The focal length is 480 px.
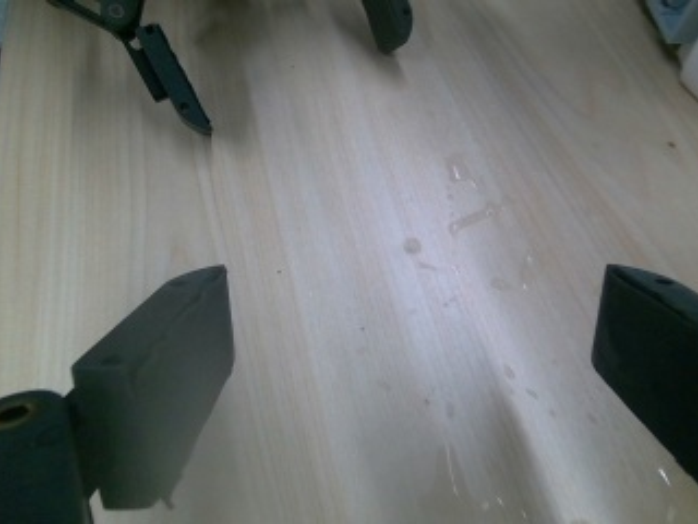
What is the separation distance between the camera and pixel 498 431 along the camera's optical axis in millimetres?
132

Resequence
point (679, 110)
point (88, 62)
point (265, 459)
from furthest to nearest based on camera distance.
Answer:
point (88, 62), point (679, 110), point (265, 459)

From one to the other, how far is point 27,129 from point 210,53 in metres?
0.082

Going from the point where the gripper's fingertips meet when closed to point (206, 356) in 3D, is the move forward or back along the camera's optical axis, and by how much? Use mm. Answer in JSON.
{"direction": "back", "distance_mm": 26}

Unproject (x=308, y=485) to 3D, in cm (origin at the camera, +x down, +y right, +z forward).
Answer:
(6.1, -1.1, 13.0)

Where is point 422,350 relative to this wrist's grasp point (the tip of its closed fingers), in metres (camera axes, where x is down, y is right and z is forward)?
(0.021, 0.008, 0.033)

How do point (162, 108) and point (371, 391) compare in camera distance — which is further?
point (162, 108)

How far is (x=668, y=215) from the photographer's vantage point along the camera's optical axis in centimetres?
16.1

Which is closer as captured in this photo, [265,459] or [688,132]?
[265,459]

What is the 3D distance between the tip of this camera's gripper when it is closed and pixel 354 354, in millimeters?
42

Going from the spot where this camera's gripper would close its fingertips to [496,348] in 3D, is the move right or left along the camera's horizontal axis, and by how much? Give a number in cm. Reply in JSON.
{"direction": "right", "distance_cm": 3.1}

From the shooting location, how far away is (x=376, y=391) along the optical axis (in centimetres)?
14.0

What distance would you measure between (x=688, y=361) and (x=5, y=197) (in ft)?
0.716

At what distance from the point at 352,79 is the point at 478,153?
0.212 ft

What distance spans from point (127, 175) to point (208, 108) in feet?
0.141

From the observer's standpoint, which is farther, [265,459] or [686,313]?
[265,459]

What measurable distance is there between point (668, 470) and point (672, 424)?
2.64 inches

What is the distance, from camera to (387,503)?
126 millimetres

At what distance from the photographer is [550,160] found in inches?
6.91

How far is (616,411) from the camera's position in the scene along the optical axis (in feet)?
0.434

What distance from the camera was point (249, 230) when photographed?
0.170 metres

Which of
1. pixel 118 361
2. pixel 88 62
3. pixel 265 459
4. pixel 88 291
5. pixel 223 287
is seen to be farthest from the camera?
pixel 88 62

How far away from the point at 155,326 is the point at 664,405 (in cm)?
8.4

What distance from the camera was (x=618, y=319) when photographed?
0.293 feet

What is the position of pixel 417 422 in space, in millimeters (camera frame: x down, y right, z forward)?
(46, 20, 135)

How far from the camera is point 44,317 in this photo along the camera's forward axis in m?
0.159

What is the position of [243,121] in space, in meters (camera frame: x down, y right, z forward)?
(-0.057, -0.043, 0.195)
